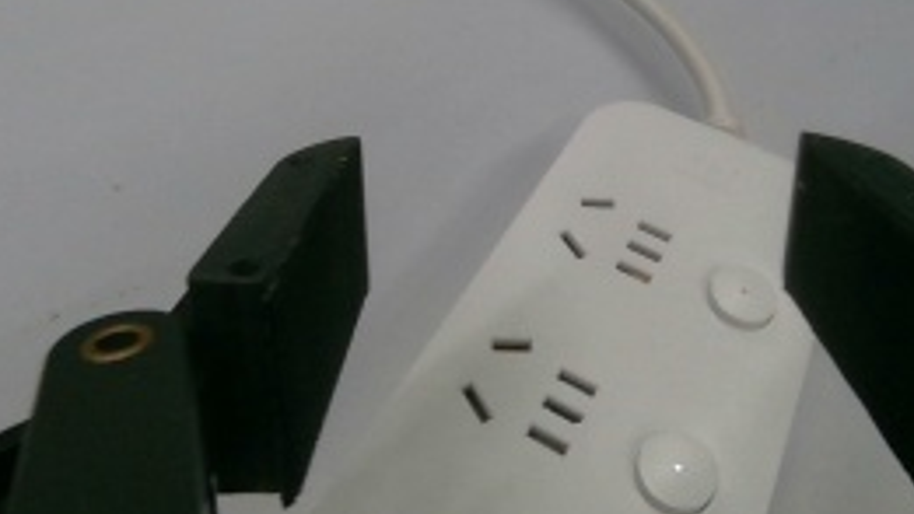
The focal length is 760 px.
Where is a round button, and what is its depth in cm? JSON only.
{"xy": [674, 459], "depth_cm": 13.2}
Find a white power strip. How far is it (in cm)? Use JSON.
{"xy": [576, 445], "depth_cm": 13.3}
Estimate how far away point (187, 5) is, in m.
0.252
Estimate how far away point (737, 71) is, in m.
0.256
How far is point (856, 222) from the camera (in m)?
0.085
